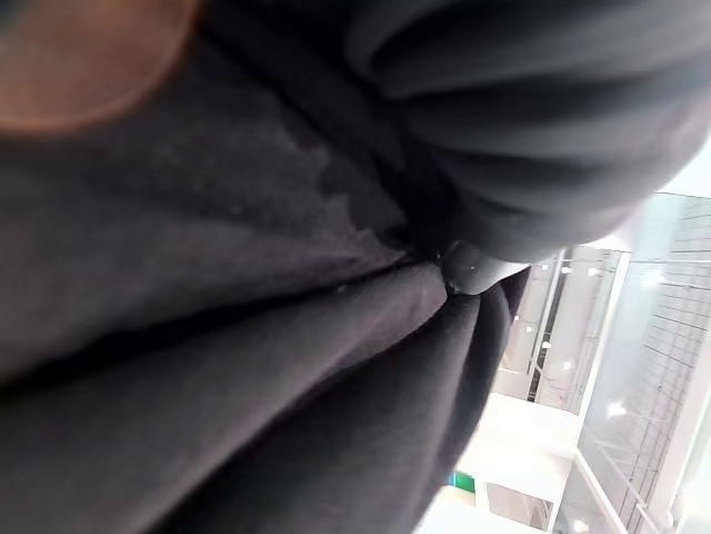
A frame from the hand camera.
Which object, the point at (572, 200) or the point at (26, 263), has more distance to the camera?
The point at (572, 200)

